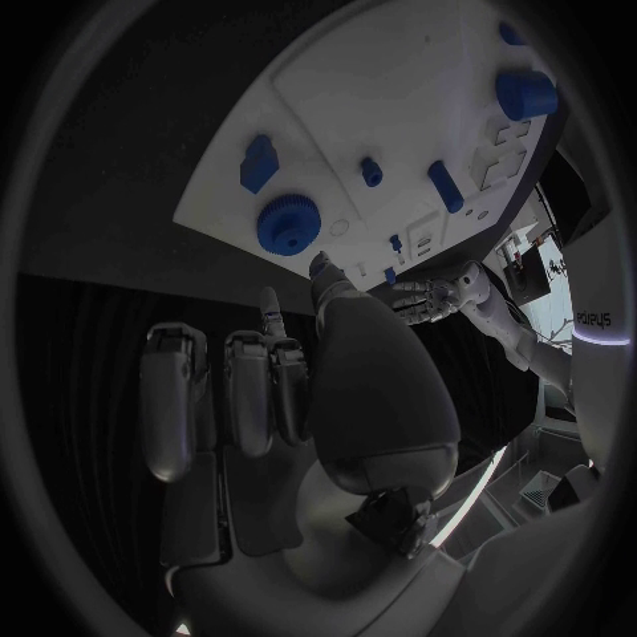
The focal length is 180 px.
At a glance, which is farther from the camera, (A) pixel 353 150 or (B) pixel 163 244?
(B) pixel 163 244

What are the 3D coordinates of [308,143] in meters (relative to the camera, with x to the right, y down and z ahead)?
(-0.004, -0.095, 0.100)

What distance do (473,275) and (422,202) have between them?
0.306 meters

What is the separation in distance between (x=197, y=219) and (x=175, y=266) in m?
0.071

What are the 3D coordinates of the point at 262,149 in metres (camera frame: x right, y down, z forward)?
(-0.029, -0.075, 0.080)

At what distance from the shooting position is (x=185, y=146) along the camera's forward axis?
0.247 feet

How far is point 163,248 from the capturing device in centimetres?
13.4

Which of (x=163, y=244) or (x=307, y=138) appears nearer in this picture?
(x=307, y=138)

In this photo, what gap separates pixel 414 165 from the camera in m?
0.113

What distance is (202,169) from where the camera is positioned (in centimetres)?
9.0

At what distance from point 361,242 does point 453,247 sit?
27.1 cm

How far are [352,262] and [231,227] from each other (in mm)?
184

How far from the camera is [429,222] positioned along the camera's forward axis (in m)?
0.203

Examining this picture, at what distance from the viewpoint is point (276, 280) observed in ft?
0.856

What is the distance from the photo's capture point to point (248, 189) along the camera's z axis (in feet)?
0.297

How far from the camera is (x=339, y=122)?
79mm

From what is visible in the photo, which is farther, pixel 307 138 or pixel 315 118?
pixel 307 138

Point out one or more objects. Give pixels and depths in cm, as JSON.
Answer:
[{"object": "gear", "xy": [288, 222], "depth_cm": 14.0}]
